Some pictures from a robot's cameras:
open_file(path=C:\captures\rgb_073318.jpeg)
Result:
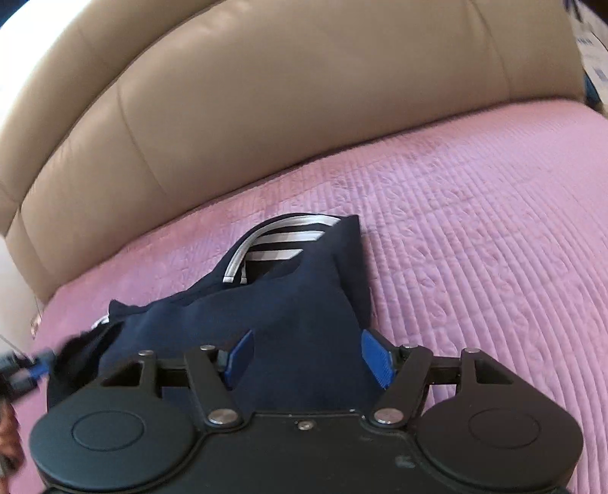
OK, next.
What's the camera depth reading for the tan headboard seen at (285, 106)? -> 39cm.
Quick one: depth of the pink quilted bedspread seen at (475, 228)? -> 25cm.
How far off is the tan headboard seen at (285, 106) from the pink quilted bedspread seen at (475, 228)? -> 32cm.
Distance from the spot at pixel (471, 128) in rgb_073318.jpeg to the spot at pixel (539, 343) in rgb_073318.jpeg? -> 35cm.
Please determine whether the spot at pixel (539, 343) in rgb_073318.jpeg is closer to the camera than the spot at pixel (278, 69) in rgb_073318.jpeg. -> Yes.
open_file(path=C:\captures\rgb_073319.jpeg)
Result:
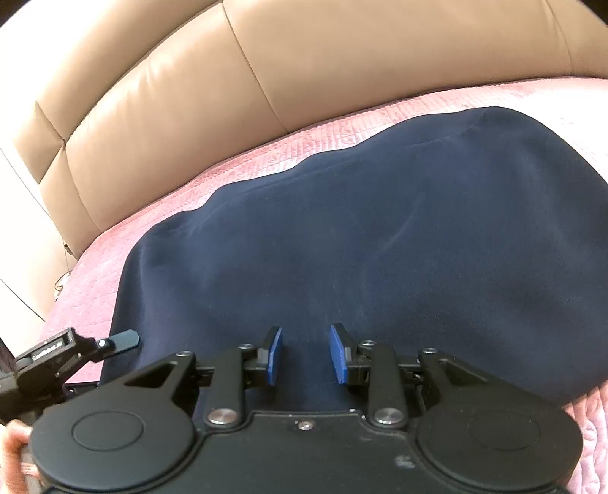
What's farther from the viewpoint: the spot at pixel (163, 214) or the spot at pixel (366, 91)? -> The spot at pixel (163, 214).
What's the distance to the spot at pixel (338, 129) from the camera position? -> 45cm.
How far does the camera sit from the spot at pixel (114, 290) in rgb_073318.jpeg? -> 50cm.
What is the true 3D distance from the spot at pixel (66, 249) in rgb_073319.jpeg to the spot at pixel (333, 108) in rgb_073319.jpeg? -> 107cm.
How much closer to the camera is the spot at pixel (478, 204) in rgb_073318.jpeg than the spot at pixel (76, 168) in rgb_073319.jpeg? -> 33cm.
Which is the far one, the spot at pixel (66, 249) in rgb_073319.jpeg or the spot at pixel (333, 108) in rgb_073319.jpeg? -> The spot at pixel (66, 249) in rgb_073319.jpeg.
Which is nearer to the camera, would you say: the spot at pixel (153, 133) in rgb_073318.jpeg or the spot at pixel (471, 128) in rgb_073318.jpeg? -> The spot at pixel (471, 128) in rgb_073318.jpeg.
